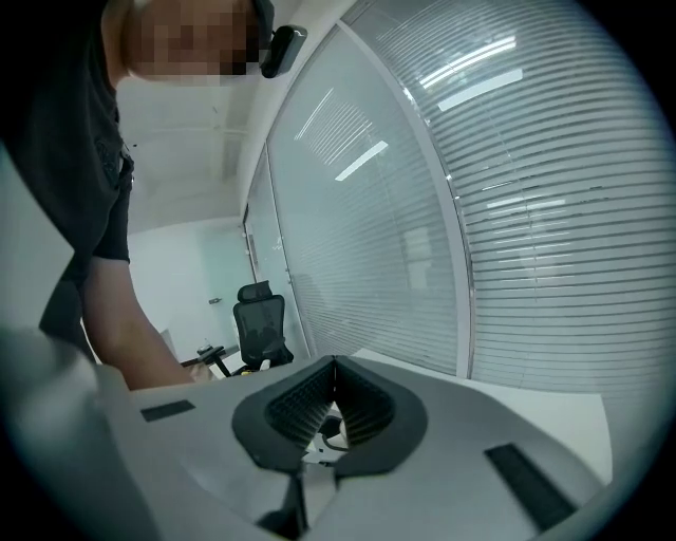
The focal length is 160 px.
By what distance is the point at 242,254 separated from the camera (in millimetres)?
2704

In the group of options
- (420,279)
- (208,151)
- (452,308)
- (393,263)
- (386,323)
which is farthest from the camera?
(208,151)

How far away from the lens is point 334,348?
35.17 inches

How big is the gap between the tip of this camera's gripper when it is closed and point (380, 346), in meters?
0.57

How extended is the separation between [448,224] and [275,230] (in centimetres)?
123.8

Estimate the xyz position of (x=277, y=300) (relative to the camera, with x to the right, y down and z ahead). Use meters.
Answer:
(-0.522, 0.215, 1.312)

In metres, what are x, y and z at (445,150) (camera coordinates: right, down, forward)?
(0.259, -0.302, 0.286)

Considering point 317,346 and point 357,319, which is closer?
point 357,319

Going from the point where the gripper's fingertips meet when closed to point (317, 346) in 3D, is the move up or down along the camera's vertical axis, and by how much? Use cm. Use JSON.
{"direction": "down", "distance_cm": 45.1}

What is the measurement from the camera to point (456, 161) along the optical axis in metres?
0.28

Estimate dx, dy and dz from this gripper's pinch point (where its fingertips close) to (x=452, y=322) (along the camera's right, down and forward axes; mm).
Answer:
(314, 74, 261)

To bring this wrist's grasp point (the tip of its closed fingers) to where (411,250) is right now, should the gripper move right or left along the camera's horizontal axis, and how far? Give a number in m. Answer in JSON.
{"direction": "right", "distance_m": 0.215}

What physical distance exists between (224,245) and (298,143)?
2.55 m

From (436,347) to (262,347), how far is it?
130.1cm

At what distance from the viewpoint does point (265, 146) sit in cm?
111.6

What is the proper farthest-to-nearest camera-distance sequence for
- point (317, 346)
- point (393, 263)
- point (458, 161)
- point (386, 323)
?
1. point (317, 346)
2. point (386, 323)
3. point (393, 263)
4. point (458, 161)

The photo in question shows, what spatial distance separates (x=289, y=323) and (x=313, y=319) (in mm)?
522

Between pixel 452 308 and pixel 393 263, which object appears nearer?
pixel 452 308

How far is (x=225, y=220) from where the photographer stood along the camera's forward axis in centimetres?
254.2

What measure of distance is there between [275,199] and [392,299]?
1141 millimetres

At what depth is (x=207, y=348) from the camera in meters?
2.16

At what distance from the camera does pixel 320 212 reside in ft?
2.39

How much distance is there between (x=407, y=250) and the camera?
0.44 m

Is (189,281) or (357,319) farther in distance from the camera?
(189,281)

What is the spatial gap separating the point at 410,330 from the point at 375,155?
1.880ft

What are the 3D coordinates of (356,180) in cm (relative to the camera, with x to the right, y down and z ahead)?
(6.5, -34.0, 51.9)

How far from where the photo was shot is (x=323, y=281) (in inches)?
32.60
